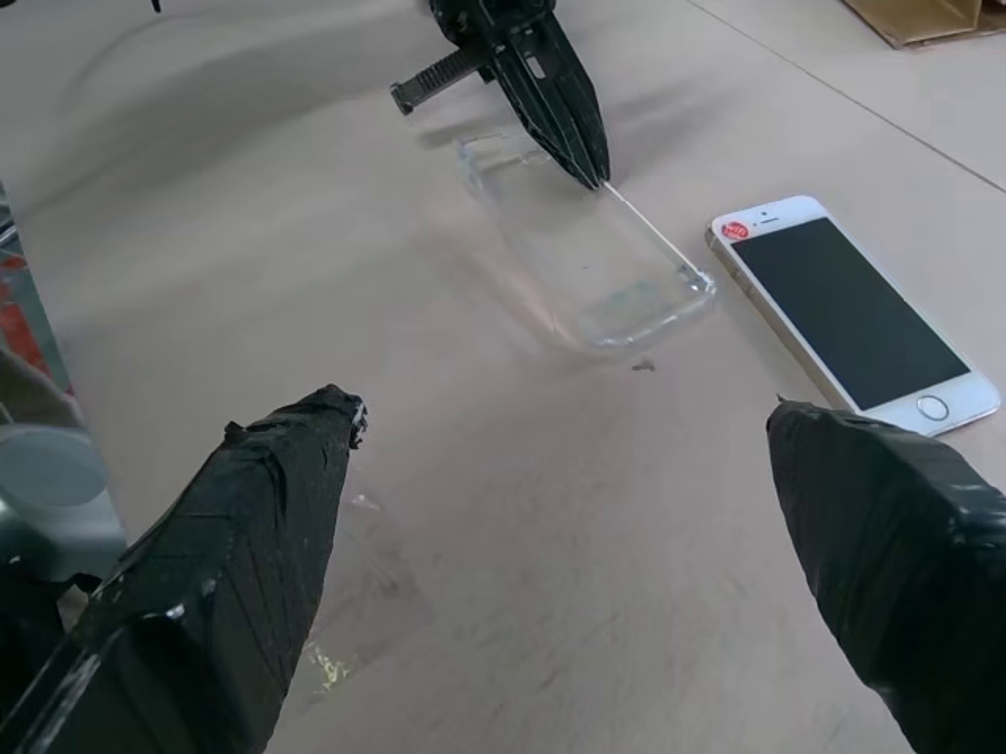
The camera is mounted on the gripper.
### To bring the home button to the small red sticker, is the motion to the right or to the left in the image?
left

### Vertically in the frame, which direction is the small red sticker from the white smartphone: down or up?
up

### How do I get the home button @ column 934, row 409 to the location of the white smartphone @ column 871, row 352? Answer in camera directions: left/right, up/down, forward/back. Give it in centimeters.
left by 1.4 centimeters; up by 2.0 centimeters; forward by 1.3 centimeters

